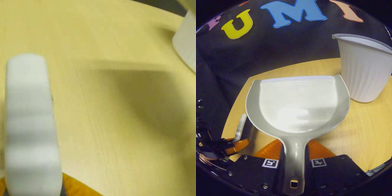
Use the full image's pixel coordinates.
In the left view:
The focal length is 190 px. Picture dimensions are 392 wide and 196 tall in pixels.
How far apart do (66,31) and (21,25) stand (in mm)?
101

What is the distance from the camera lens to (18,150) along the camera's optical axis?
11.1 cm

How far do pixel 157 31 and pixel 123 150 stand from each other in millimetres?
494

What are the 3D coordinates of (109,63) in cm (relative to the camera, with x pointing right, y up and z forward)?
(2.4, 7.7, 37.7)

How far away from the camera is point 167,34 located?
61.4 centimetres

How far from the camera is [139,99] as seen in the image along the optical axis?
347 mm

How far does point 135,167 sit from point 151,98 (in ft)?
0.52

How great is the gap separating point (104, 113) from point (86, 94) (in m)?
0.04

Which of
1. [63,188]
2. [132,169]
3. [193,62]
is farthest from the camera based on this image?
[193,62]

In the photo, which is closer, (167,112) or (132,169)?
(132,169)

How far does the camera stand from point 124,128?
0.967ft

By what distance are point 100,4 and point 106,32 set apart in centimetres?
20.1

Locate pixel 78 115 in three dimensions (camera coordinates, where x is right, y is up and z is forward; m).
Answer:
(-0.028, -0.028, 0.276)

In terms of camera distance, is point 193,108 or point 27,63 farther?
point 193,108

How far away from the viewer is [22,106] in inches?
4.98

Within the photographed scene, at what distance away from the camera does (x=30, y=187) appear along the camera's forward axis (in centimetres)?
10.0

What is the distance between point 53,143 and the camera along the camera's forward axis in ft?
0.40

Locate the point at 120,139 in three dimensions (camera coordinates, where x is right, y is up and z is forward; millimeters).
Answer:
(37, -70, 280)

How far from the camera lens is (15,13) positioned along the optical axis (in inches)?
15.04

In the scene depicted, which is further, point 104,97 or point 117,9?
point 117,9

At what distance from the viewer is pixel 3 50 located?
297 millimetres

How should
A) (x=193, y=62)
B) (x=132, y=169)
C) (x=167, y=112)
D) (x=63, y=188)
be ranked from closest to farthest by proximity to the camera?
(x=63, y=188)
(x=132, y=169)
(x=167, y=112)
(x=193, y=62)

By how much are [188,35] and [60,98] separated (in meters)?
0.44
